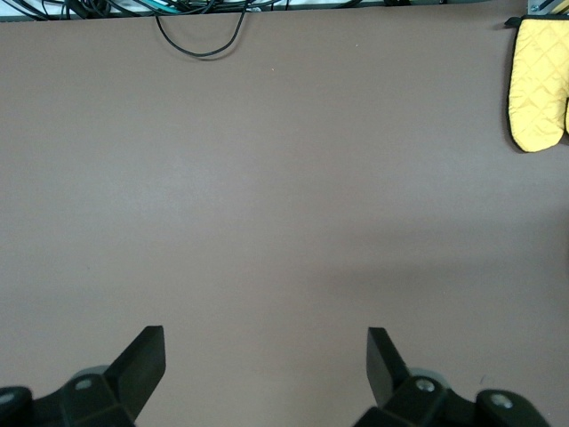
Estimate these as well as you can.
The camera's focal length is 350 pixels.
Looking through the camera, the spot at <503, 88> is about 613 millimeters away.
The straight-line distance between the spot at <368, 56> and the spot at <203, 379> is 656 millimeters.
From the viewpoint of this photo, the spot at <67, 44> is 607 millimeters away.
The z-distance from the camera to the spot at <368, 56> is 611 millimeters.
Seen from the camera, the spot at <346, 269> lies at a depth of 622 millimeters.
